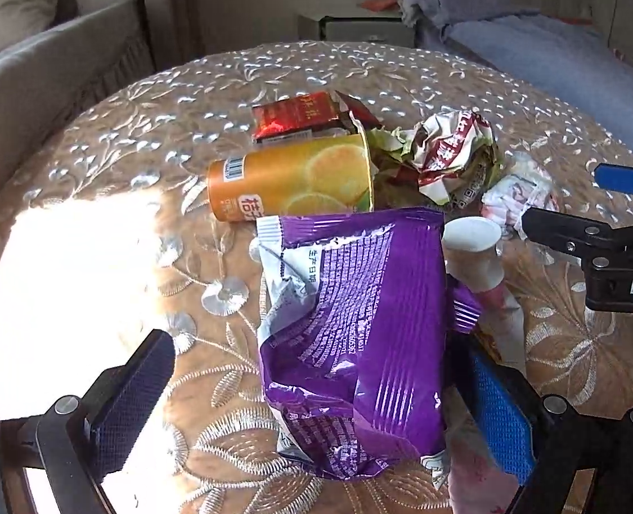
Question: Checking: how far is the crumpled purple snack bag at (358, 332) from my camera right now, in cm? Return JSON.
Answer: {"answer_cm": 10}

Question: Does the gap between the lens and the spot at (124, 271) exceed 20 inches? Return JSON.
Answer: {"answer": false}

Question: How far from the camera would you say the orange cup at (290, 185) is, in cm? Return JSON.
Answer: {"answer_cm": 18}

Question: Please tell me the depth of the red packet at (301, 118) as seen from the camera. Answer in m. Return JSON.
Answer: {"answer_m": 0.23}

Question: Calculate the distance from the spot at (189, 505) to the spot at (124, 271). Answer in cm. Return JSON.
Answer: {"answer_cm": 13}

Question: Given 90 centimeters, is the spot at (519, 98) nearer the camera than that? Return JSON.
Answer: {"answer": true}

